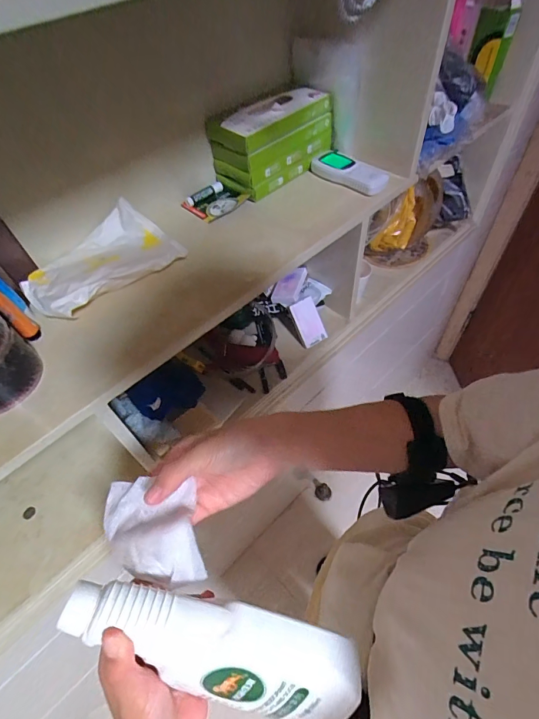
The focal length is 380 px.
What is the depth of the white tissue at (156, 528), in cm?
29.8
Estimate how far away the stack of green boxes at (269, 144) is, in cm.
63.6
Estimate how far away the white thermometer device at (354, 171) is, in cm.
63.3
